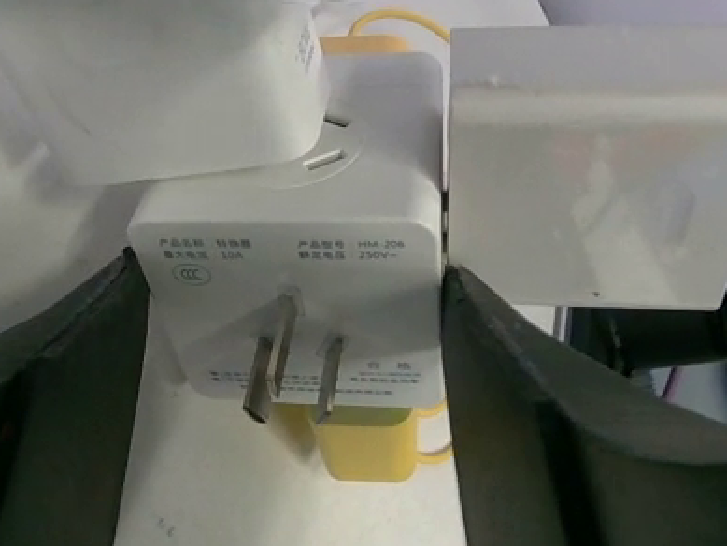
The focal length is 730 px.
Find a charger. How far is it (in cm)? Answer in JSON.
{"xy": [296, 272], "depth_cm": 13.8}
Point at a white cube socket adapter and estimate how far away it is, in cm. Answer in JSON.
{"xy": [615, 150], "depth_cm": 12.1}
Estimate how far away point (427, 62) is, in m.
0.161
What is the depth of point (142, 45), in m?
0.116
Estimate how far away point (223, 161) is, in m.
0.136
